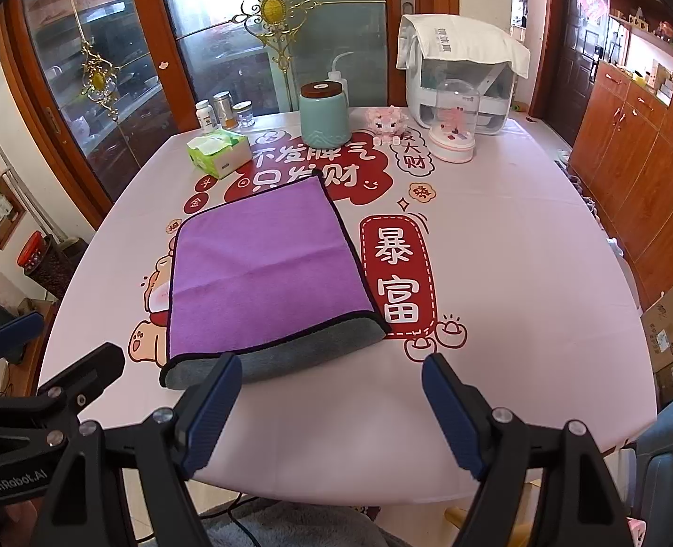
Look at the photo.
How far back from the lens is the spot at pixel x=251, y=357?
(a) 32.4 centimetres (b) 20.6 centimetres
Answer: a
nearer the camera? the spot at pixel x=484, y=270 or the spot at pixel x=432, y=489
(a) the spot at pixel x=432, y=489 (b) the spot at pixel x=484, y=270
Answer: a
How far does the camera sit from the spot at pixel x=151, y=75?
(a) 65.4 centimetres (b) 295.7 centimetres (c) 628.5 centimetres (d) 139.1 centimetres
Answer: d
Quick sanity check: the spot at pixel x=462, y=305 more than 30 centimetres out from the camera?
(a) No (b) Yes
Answer: b
